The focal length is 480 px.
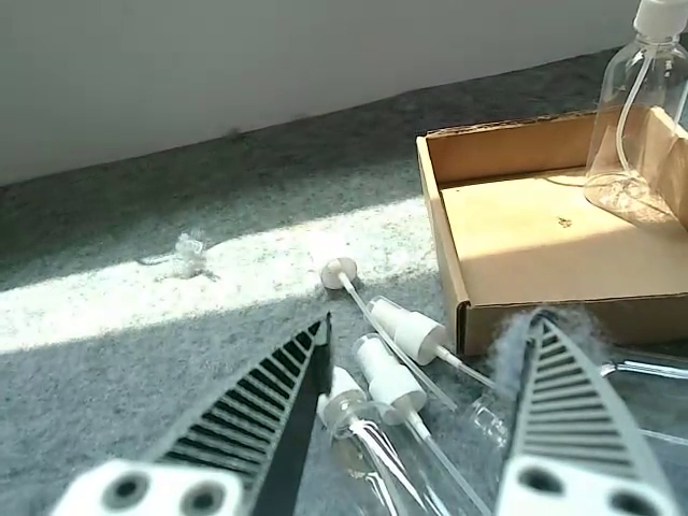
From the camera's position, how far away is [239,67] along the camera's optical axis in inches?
16.38

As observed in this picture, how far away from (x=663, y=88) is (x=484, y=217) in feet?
0.384

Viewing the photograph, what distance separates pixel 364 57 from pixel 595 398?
1.293 ft

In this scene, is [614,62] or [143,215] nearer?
[614,62]

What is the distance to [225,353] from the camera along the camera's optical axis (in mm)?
273

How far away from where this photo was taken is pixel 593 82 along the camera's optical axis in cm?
42.4

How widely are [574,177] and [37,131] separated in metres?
0.437

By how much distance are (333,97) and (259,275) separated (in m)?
0.213

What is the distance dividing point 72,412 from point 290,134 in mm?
279

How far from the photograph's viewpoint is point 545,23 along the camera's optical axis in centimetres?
43.4

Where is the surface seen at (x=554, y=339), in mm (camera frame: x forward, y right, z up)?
(112, 48, -19)

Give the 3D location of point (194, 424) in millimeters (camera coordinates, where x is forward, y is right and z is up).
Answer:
(93, -29, -32)

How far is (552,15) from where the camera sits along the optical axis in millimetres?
430

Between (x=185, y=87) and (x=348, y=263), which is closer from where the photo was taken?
(x=348, y=263)

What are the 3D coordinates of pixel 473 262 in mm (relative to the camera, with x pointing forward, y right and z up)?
(291, 78, -3)

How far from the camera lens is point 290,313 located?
28.6cm

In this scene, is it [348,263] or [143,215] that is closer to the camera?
[348,263]

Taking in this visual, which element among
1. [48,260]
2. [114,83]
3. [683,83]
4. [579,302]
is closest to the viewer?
[579,302]

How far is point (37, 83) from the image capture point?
1.308 feet

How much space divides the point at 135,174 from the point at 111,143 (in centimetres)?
4.3

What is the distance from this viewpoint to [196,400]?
25.4 centimetres

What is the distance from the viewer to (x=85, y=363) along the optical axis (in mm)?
283

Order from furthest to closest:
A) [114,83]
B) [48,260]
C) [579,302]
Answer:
[114,83] > [48,260] > [579,302]
